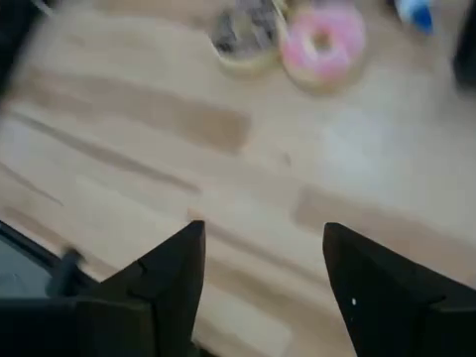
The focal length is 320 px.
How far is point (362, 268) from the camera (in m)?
0.080
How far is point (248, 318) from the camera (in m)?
0.303
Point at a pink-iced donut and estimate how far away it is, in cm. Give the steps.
Position in the image: (321, 46)
Endpoints: (281, 45), (364, 45)
Size in the image = 364 - 281 = 83 px
Real size ~ 7.8 cm
Depth = focal length * real size / size in the image = 320 * 7.8 / 83 = 30.1 cm
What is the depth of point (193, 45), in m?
0.393
